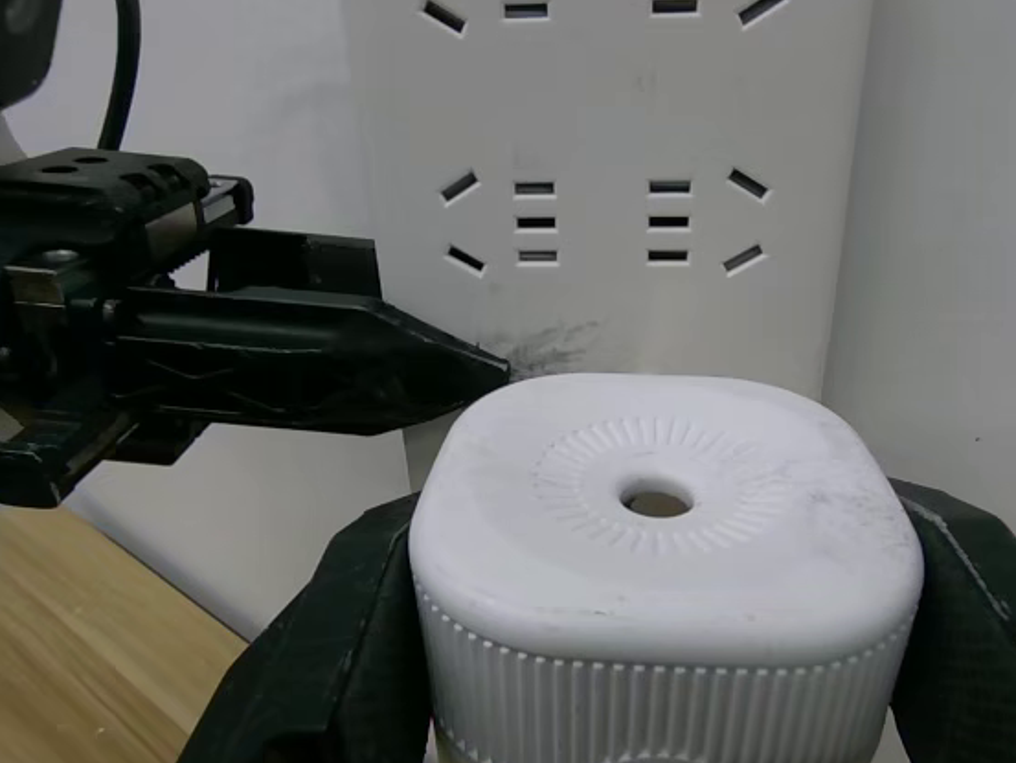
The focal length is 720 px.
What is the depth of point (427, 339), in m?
0.123
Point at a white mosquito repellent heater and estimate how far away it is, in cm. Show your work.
Location: (660, 543)
Endpoints: (421, 622), (912, 622)
Apparent size = 912 - 421 = 491 px
Actual size ≈ 4.9 cm
Distance = focal length · actual size / apparent size = 720 · 4.9 / 491 = 7.2 cm
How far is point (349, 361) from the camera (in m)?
0.123
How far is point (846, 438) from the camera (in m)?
0.095
